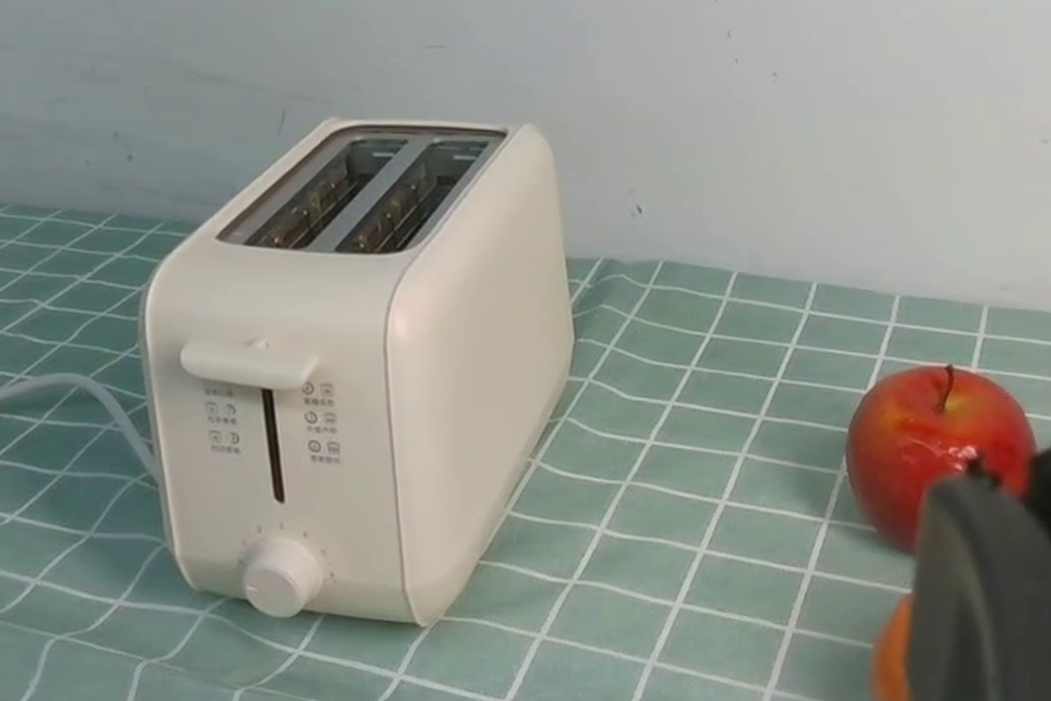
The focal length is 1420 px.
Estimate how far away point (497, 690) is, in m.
0.592
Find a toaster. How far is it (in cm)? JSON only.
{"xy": [354, 305], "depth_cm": 55.6}
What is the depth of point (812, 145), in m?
0.872
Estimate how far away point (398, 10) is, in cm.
94.8
